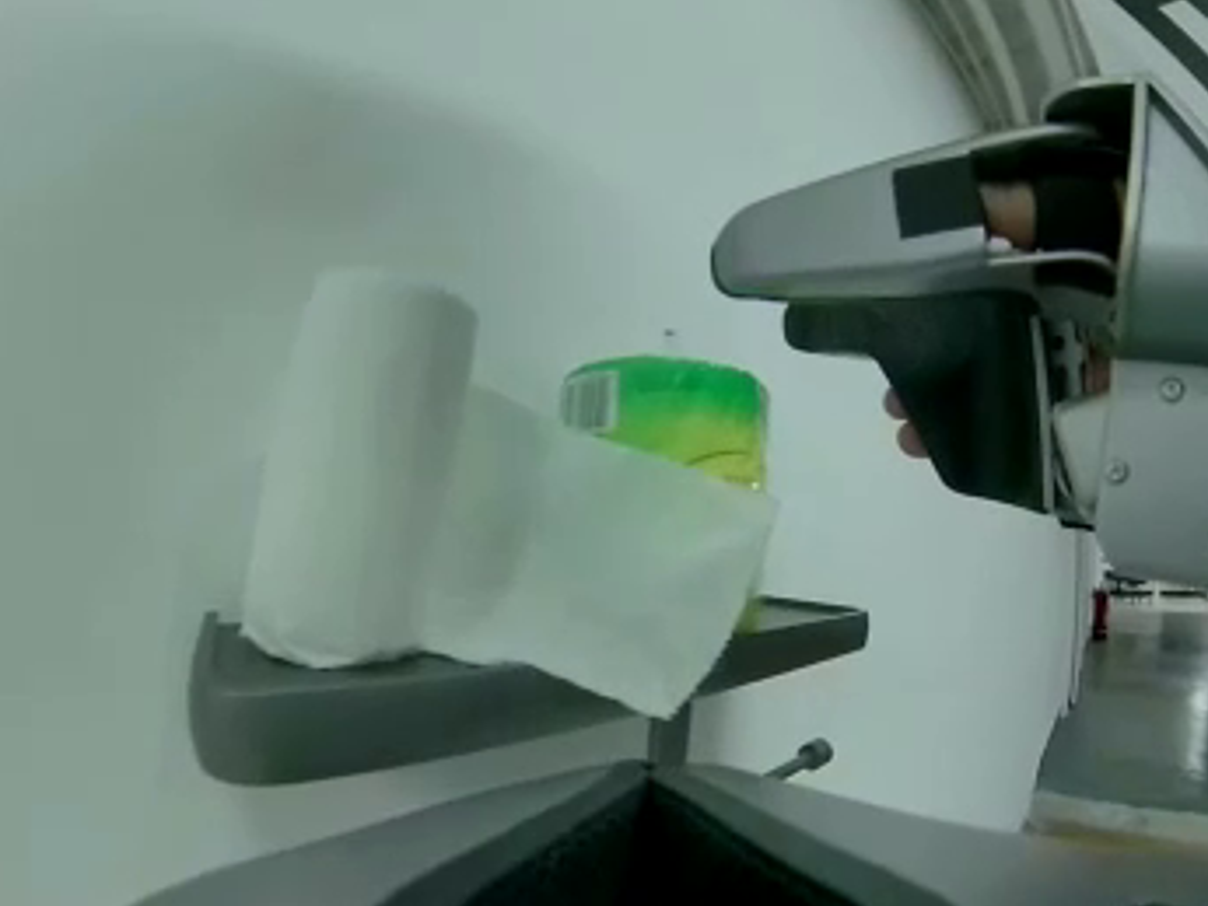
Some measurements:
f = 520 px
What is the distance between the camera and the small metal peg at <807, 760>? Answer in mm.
273 millimeters

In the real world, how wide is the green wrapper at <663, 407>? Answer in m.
0.037 meters

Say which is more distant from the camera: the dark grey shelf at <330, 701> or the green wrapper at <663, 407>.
the green wrapper

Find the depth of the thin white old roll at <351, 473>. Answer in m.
0.119 meters

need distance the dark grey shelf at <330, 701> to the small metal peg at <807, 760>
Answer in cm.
25.4 centimeters

